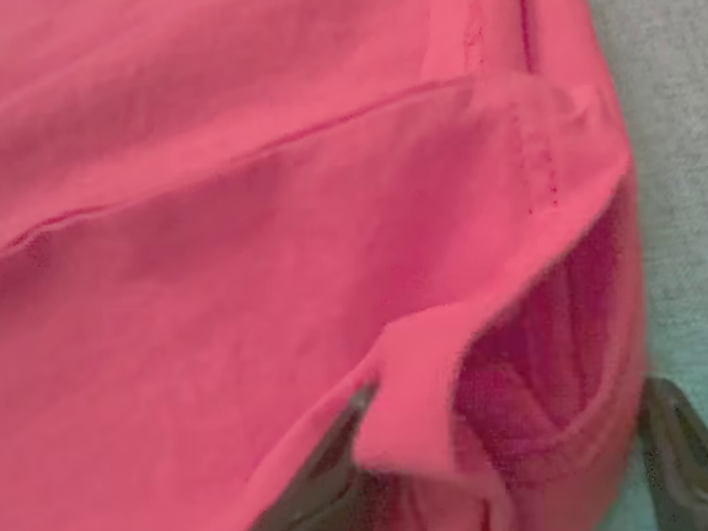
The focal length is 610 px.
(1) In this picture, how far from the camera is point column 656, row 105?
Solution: 12.2 centimetres
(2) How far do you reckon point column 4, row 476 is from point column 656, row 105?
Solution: 14.6 centimetres
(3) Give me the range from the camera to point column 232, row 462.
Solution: 10.8 centimetres
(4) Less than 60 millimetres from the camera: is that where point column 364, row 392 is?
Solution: no
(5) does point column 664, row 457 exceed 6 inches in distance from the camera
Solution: no
